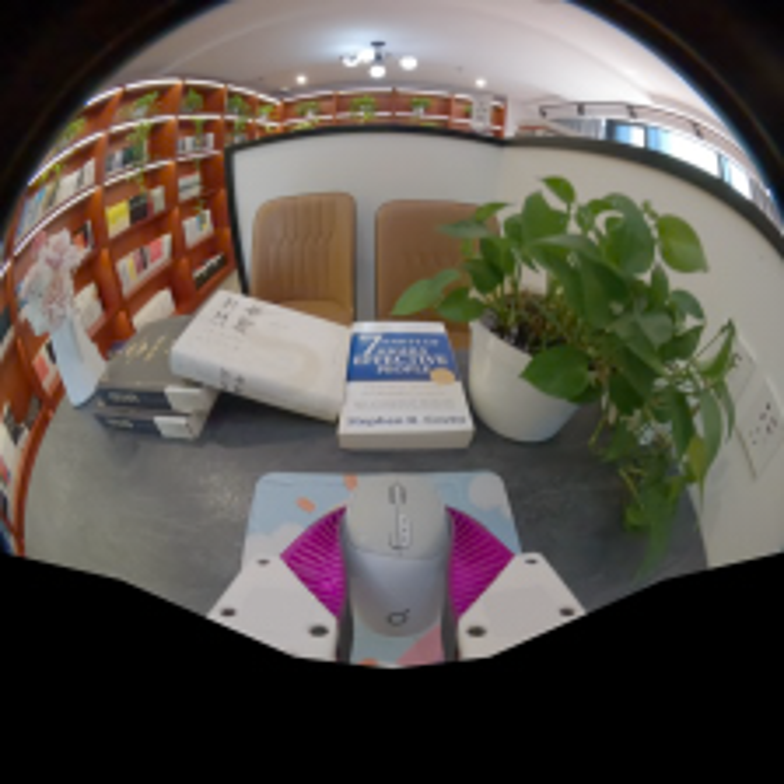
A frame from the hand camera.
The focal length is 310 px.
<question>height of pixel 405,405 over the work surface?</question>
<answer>About 1.2 inches.</answer>
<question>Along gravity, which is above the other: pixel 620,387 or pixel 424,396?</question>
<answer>Pixel 620,387.</answer>
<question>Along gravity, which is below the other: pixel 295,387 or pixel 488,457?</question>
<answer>Pixel 488,457.</answer>
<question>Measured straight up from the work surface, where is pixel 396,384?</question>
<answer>About 1.1 inches.</answer>
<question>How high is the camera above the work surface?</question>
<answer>About 10.7 inches.</answer>
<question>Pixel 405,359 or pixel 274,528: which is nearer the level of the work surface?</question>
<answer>Pixel 274,528.</answer>
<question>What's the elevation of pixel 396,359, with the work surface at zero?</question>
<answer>About 1.2 inches.</answer>
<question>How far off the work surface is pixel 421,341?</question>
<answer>About 1.2 inches.</answer>
